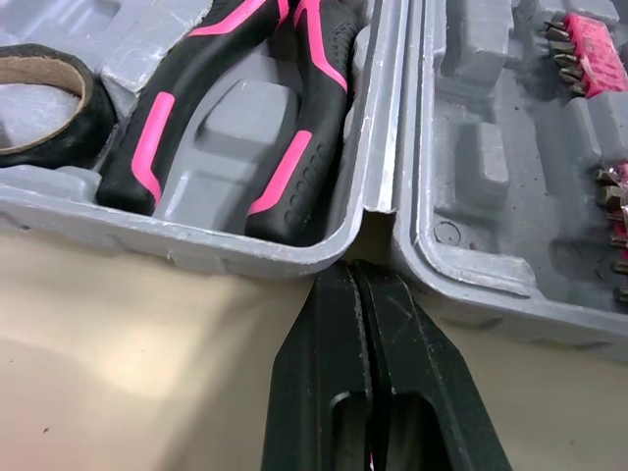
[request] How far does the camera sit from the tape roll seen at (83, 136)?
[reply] 9.1 centimeters, roughly.
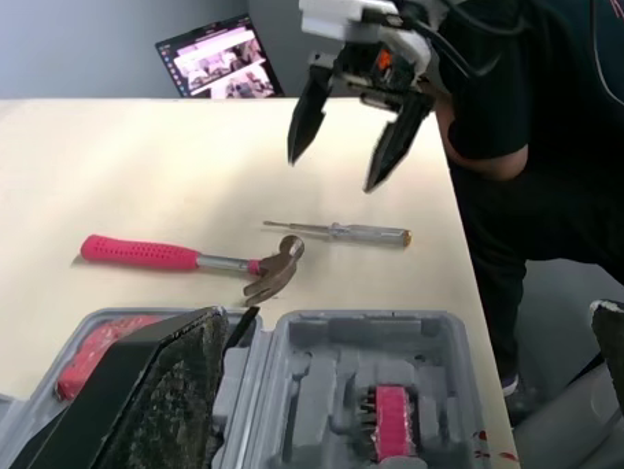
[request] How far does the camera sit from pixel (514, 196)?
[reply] 83.1 centimeters, roughly.
